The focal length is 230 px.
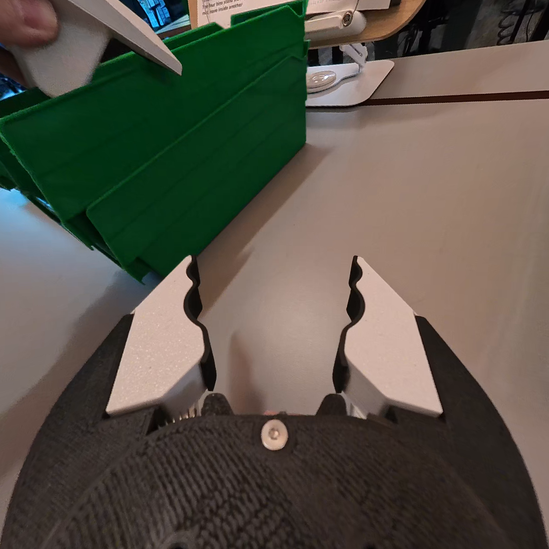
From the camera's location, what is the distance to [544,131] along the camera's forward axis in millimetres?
235

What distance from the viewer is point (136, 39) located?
0.131 m

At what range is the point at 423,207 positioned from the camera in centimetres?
21.6

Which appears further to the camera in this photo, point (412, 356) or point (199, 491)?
point (412, 356)

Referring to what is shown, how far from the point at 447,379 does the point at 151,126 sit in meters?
0.214

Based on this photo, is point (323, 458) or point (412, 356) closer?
point (323, 458)

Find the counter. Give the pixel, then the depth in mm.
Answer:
(415, 208), 218 mm

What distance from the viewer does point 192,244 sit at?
0.772 feet

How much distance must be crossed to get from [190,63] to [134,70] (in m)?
0.044

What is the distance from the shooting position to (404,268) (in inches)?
7.31

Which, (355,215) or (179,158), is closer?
(179,158)

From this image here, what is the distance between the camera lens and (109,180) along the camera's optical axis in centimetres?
15.5

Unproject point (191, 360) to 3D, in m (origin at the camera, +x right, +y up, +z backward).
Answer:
(-0.025, -0.026, -0.069)

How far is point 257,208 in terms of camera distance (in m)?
0.271

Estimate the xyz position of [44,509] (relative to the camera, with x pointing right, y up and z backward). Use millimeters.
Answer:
(-42, -43, -43)

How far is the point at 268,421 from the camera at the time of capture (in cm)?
5.2

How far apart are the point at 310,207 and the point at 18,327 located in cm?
34.4

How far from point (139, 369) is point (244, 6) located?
17.96 inches
